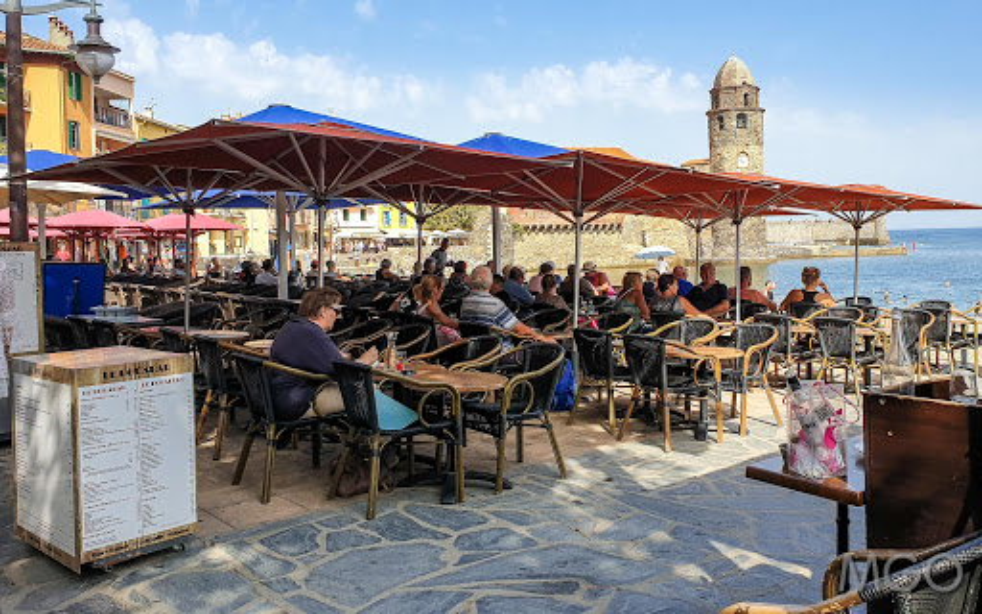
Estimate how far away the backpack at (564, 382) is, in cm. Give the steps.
Opposite edges: (570, 359), (560, 411)
Actual size: about 39.9 cm
Size in the image = sqrt((570 - 560)^2 + (411 - 359)^2) = 53 px
Focal length: about 860 px
Distance = focal length * actual size / size in the image = 860 * 39.9 / 53 = 647.4 cm
